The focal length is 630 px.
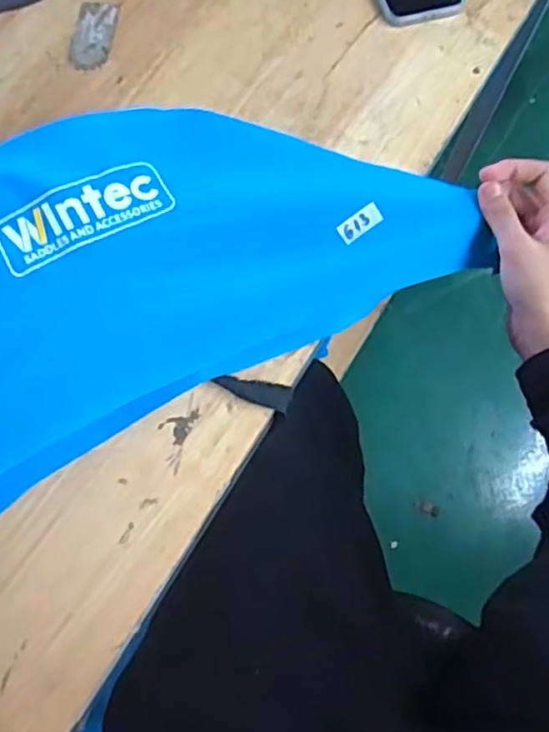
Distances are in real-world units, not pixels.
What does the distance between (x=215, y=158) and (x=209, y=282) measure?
3.71 inches

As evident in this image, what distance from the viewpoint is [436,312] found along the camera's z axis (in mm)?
1271

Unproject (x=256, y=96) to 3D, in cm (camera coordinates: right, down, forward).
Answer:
(-1.5, -22.4, 51.4)

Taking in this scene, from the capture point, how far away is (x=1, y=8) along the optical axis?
53.1cm

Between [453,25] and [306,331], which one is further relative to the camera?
[453,25]

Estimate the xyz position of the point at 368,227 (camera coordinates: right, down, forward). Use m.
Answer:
(0.068, -0.100, 0.453)

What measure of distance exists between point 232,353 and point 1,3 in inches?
14.64

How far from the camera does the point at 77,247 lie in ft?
1.462

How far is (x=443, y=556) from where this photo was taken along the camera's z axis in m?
1.172

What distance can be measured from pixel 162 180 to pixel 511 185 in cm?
25.6

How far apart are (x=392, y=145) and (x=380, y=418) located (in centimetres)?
80.5

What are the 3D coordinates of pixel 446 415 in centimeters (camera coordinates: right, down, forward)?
(33.8, 9.5, 124.6)

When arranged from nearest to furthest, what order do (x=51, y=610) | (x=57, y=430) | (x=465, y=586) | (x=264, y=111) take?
(x=51, y=610), (x=57, y=430), (x=264, y=111), (x=465, y=586)

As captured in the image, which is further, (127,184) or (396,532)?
(396,532)

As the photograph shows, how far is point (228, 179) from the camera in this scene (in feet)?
1.515

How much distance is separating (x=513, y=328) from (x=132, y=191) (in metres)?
0.293

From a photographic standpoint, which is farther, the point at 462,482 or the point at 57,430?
the point at 462,482

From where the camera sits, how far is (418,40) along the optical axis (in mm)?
541

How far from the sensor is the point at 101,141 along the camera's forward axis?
1.540ft

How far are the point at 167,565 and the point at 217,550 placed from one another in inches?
3.09

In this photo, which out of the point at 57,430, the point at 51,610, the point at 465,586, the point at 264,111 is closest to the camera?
the point at 51,610

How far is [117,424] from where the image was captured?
0.456 meters

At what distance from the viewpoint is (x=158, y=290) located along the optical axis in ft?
1.508
